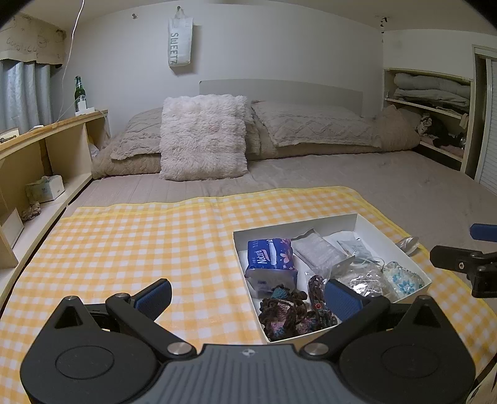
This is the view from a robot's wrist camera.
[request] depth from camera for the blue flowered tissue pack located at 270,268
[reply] Estimated at 36cm.
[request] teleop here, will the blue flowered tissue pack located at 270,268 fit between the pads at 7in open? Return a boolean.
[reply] True
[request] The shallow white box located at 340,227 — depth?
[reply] 53cm or so.
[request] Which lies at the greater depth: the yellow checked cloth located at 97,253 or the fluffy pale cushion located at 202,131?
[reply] The fluffy pale cushion is further away.
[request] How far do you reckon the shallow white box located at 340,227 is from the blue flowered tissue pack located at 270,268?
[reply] ~27cm
